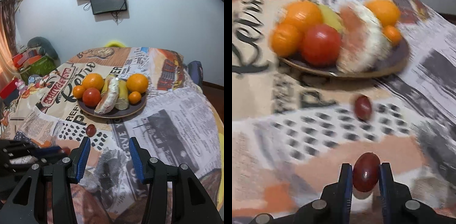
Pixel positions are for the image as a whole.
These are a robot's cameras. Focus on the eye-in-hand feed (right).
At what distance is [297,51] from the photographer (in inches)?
7.99

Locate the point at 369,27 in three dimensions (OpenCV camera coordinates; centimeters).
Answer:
(2.7, -9.6, 19.6)

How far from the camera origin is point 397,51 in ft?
0.81

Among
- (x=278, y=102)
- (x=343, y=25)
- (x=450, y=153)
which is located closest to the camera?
(x=450, y=153)

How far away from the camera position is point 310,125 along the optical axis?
0.583ft

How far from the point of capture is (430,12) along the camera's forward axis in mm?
385

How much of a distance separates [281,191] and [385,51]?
203 millimetres

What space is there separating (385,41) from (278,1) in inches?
11.50

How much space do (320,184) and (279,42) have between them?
149 millimetres

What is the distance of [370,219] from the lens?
123 mm

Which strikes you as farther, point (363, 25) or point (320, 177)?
point (363, 25)

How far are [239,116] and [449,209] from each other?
22.4 cm

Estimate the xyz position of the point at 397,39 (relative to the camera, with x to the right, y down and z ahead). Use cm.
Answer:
(7.6, -10.6, 24.9)

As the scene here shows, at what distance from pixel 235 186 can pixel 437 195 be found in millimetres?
178

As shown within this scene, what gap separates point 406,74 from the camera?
0.763 ft

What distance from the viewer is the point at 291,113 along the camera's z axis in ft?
0.61

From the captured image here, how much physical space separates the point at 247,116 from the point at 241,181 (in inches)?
2.80

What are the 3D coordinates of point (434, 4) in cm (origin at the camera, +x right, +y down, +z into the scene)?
(89.5, -114.0, 153.6)

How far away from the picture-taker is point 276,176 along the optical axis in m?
0.14

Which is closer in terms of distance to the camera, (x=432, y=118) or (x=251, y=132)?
(x=251, y=132)

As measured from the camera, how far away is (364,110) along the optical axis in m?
0.18

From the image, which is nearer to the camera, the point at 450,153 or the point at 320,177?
the point at 320,177

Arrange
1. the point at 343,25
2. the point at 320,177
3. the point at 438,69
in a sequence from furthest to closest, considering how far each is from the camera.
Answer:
the point at 438,69
the point at 343,25
the point at 320,177
